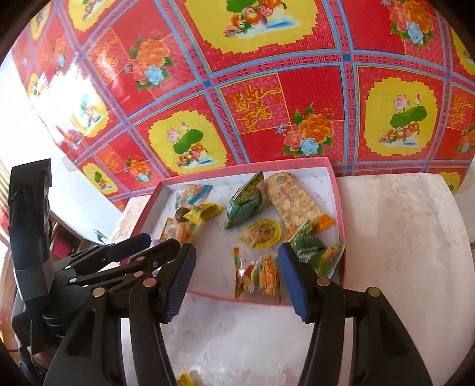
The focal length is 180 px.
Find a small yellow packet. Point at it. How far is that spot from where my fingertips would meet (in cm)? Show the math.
Where the fingertips would meet: pixel (239, 249), depth ≈ 12.9 cm
Small yellow packet: pixel (205, 210), depth ≈ 23.9 cm
Forward = object depth − fingertip depth = 23.9 − 12.9 = 11.0 cm
Right of the fingertips ≈ -4.5 cm
Down from the fingertips ≈ -2.1 cm
Total distance = √(forward² + right² + down²) = √(11.0² + (-4.5)² + (-2.1)²) = 12.1 cm
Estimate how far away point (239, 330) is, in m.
0.148
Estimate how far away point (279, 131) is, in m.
0.203
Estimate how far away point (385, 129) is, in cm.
15.4
